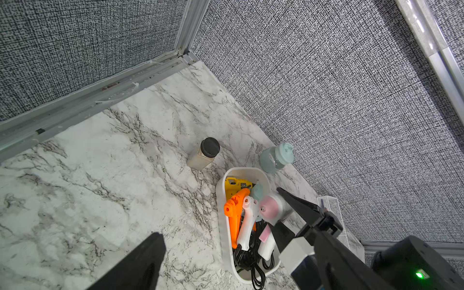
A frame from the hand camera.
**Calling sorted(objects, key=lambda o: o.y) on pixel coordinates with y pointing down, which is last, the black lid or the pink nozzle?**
the pink nozzle

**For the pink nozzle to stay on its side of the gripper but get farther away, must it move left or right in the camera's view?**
right

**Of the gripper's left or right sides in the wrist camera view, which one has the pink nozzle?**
right

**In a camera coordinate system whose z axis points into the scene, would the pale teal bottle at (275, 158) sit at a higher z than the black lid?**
yes

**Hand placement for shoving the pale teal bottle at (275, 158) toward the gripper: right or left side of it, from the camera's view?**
right

